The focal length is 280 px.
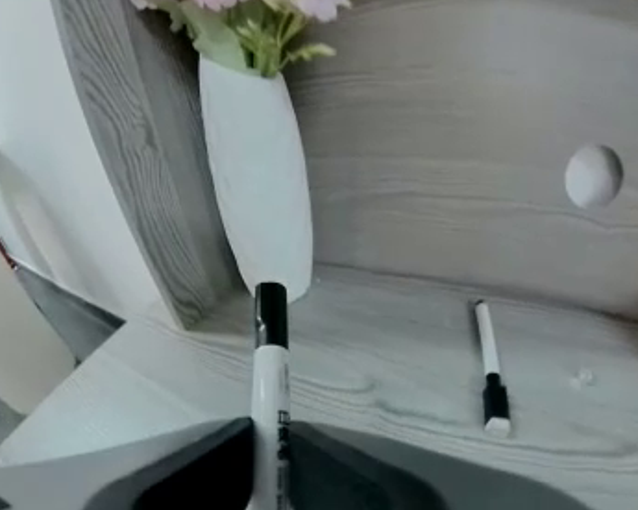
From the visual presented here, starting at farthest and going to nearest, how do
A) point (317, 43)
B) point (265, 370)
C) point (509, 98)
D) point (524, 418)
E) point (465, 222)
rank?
1. point (465, 222)
2. point (317, 43)
3. point (509, 98)
4. point (524, 418)
5. point (265, 370)

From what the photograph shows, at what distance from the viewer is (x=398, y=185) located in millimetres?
236

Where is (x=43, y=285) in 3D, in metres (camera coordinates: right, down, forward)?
(-1.623, 0.135, 1.188)

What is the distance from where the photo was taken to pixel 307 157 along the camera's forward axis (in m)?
0.251

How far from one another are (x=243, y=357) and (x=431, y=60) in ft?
0.836

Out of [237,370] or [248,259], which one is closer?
[237,370]

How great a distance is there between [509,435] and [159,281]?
26.3cm

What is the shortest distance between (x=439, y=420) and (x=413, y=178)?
0.585 feet

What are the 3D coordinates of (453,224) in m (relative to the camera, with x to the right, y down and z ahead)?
(0.115, -0.027, 0.234)

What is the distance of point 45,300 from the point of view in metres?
1.098

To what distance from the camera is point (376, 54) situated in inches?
7.40

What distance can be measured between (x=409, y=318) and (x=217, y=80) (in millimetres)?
219

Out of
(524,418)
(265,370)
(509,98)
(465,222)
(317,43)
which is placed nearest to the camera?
(265,370)

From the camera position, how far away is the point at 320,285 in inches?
10.50

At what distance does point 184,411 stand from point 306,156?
0.753ft

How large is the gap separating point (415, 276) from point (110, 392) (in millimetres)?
286

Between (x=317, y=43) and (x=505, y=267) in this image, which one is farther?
(x=505, y=267)

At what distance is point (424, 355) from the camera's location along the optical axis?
0.616 ft

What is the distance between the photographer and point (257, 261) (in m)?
0.225

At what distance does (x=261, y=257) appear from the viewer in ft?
0.734

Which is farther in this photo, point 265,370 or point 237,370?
point 237,370

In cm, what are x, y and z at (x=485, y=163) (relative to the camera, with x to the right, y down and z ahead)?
(12.6, -7.0, 20.0)

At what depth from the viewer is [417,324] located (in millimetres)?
214
